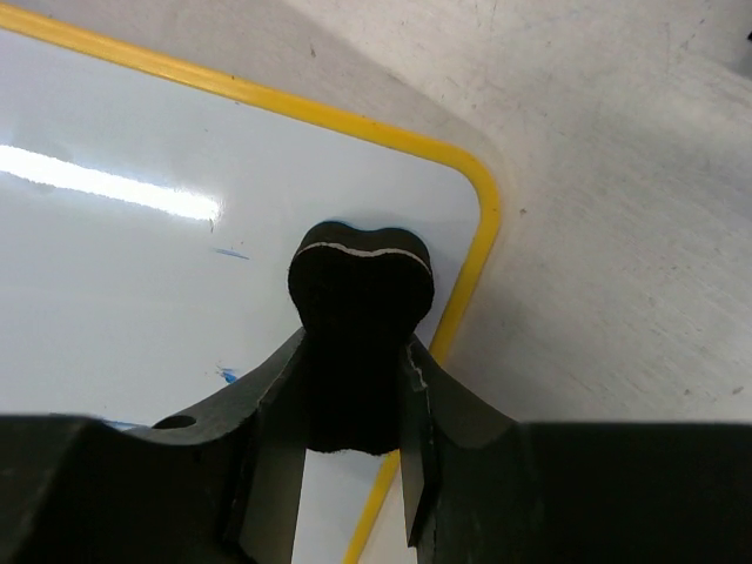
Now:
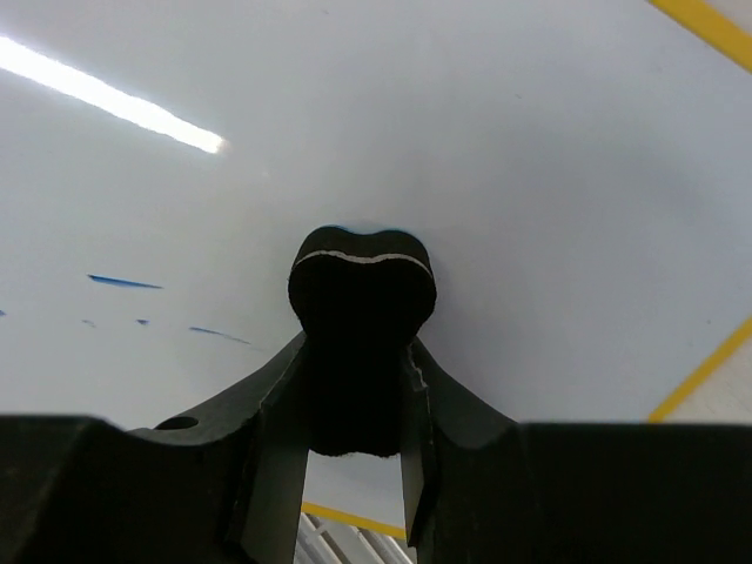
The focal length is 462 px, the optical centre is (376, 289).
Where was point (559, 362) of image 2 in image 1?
hidden
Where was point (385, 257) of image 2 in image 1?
moved
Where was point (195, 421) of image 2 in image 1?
on the gripper
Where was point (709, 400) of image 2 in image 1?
hidden
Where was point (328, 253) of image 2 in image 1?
moved
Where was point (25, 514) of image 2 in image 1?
on the gripper
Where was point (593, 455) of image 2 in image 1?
on the gripper
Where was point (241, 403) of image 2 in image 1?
on the gripper
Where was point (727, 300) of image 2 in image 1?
hidden
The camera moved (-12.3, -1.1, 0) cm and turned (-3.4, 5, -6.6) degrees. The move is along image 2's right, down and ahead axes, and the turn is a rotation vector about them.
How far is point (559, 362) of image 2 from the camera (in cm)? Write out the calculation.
Match in image 1: hidden, so can't triangulate
Estimated depth ≈ 17.3 cm
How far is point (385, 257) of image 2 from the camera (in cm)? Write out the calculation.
Match in image 1: it moved, so can't triangulate
Estimated depth ≈ 12.1 cm
